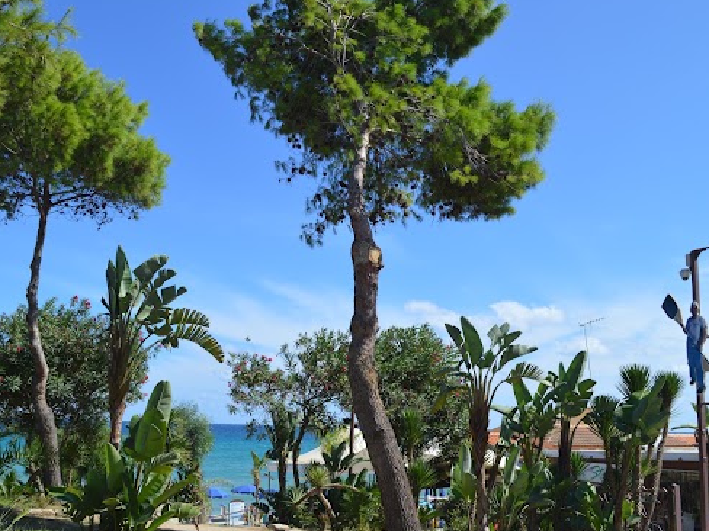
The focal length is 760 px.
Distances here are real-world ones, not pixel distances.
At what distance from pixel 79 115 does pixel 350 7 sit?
616cm

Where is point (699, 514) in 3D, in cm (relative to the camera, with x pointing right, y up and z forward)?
(698, -505, 1585)

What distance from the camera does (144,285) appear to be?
37.0ft

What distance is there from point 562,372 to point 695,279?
9.07 feet

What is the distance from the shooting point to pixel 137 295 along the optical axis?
10.9 meters

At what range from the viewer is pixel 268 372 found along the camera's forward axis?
714 inches

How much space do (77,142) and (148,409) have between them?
8.18 metres

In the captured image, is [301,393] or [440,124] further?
[301,393]

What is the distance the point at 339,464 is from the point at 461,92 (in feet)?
25.4

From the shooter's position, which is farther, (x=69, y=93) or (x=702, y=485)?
(x=69, y=93)

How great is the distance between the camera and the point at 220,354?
11.9m

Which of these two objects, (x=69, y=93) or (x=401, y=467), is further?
(x=69, y=93)

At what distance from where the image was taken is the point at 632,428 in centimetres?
1261

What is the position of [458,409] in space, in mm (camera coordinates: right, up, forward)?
(2396, -3350, 17802)

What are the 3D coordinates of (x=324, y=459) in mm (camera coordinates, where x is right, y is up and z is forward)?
(-619, -3995, 15663)

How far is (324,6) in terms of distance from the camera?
13.9m

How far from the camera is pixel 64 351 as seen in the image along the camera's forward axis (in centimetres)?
1811

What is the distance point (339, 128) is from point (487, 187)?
3.01 metres

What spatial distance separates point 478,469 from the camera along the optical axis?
1176 cm

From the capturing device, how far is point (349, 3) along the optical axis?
13980mm

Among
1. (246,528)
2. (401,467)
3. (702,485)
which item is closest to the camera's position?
(401,467)

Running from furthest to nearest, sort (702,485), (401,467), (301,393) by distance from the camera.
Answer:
(301,393)
(702,485)
(401,467)

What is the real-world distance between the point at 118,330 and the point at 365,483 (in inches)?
262
